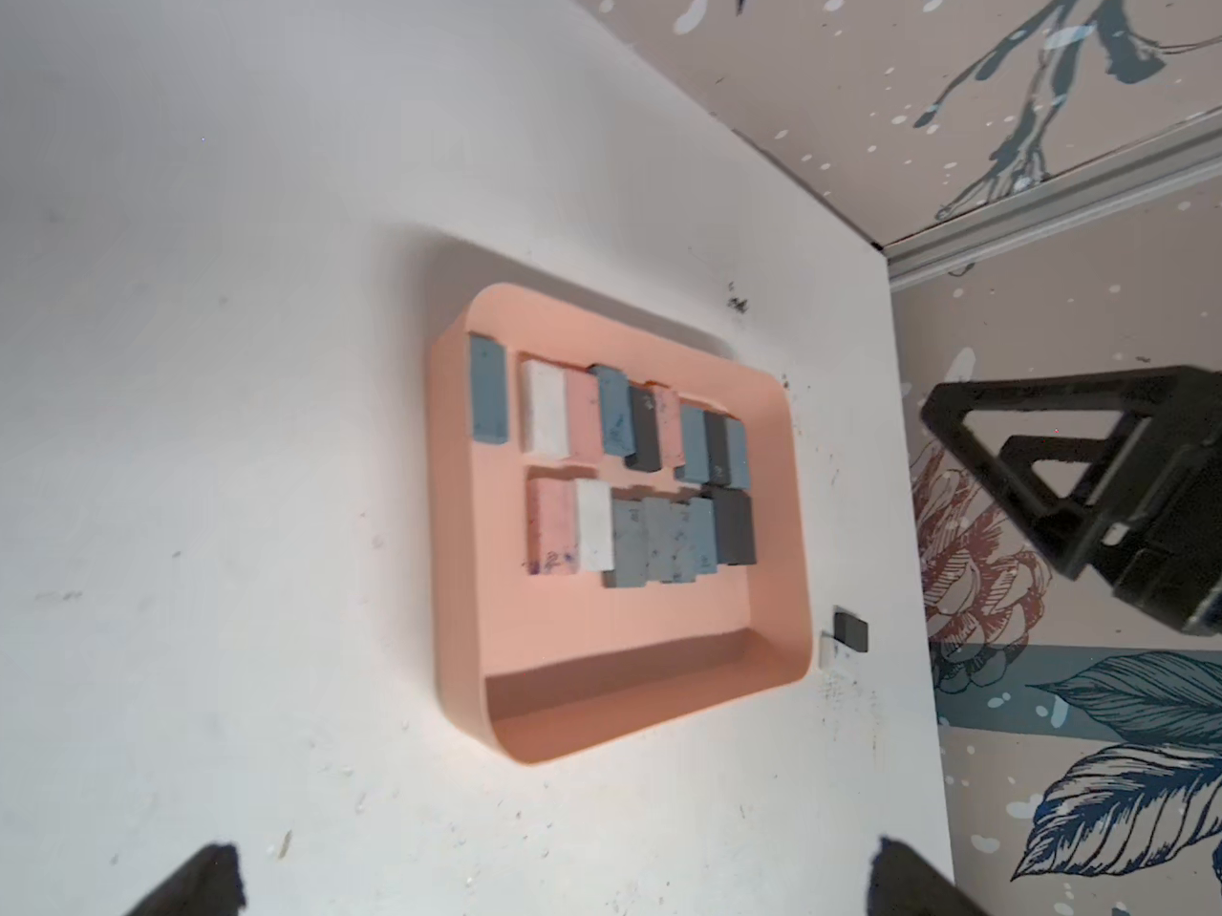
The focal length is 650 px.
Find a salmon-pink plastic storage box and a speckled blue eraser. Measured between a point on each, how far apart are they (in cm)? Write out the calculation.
Salmon-pink plastic storage box: at (569, 661), depth: about 32.7 cm
Speckled blue eraser: at (487, 355), depth: about 30.1 cm
Difference across the image: about 14.5 cm
Depth difference = 32.7 - 30.1 = 2.6 cm
Distance = sqrt(difference across the image^2 + depth difference^2) = sqrt(14.5^2 + 2.6^2) = 14.7 cm
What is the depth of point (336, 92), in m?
0.275
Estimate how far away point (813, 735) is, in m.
0.491
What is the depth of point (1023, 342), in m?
0.688
